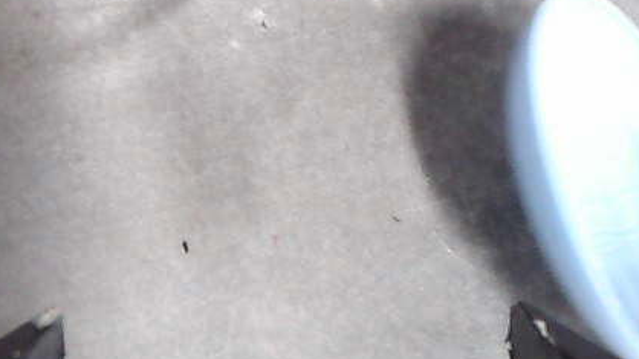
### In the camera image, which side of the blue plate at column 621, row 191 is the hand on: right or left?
left

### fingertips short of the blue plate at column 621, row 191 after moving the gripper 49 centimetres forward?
No.

